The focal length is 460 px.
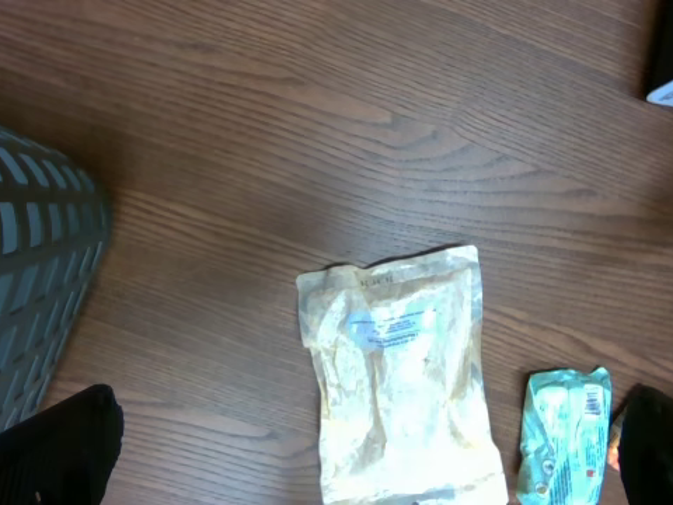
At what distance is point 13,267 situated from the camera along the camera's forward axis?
209mm

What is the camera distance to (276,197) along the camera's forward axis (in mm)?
368

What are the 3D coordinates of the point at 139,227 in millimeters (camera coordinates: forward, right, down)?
(367, -156, -19)

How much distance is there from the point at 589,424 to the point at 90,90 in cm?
48.7

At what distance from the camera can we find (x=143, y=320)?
37.7 cm

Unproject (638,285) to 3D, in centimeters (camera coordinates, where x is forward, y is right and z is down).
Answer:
(39.1, 26.7, 2.9)

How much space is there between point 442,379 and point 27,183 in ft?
1.006

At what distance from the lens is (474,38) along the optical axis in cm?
35.8

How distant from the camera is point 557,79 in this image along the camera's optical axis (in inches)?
14.36

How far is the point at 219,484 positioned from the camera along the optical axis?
1.306 feet

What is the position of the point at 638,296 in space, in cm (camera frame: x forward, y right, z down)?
(39.2, 26.8, 3.9)

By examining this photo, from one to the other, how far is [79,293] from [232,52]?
21.2cm

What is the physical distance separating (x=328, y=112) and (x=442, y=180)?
0.107 metres

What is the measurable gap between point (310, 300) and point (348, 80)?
0.177 m

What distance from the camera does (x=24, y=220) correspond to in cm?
21.3

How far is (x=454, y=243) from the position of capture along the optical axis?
0.379 metres

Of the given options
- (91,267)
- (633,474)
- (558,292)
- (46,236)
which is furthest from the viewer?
(558,292)

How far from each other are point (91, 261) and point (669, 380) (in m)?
0.498

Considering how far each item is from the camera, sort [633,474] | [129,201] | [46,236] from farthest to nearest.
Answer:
[129,201] → [46,236] → [633,474]

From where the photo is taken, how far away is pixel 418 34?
35.6cm

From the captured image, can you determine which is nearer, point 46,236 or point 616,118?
point 46,236

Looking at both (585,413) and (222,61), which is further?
(585,413)
